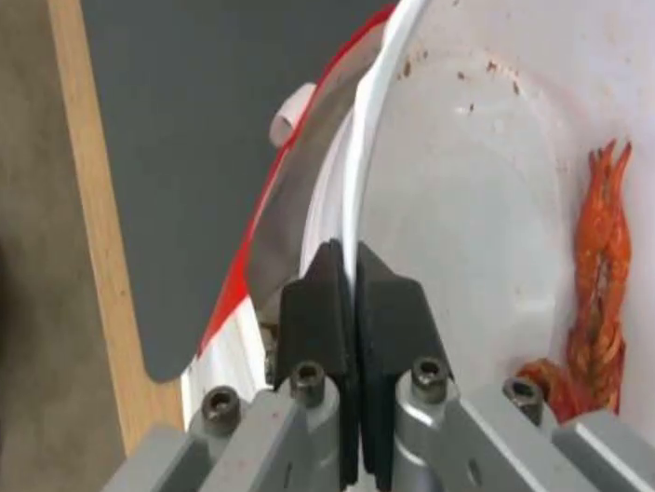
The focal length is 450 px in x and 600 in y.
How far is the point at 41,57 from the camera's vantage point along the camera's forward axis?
48.09 inches

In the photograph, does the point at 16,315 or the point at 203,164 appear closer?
the point at 203,164

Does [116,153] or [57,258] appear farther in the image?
[57,258]

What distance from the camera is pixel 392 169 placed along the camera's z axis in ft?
0.612

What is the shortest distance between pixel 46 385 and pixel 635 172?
1.265 m

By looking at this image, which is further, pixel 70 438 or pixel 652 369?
pixel 70 438

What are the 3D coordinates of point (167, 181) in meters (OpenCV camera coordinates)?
(-0.168, -0.050, 0.460)

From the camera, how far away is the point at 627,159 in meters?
0.213

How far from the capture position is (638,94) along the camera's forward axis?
7.92 inches

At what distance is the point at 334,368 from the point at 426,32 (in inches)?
4.70

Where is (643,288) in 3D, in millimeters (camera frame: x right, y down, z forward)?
(150, 15, 220)

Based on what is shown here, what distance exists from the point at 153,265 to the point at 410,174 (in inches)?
12.99

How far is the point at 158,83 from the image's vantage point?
0.472 meters

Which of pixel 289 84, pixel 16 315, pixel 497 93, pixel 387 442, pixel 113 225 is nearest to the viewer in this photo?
pixel 387 442

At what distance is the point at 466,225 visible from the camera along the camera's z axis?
206 millimetres

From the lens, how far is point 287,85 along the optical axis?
0.509 metres

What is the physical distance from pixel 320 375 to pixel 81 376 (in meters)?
1.249

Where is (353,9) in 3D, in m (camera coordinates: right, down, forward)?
(0.031, -0.220, 0.555)

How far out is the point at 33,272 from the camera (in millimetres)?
1132

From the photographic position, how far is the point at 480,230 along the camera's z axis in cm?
20.8

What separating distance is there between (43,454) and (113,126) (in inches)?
35.84

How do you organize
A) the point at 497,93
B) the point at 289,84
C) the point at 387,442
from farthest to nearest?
the point at 289,84, the point at 497,93, the point at 387,442

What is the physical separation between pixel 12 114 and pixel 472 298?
1.362 m
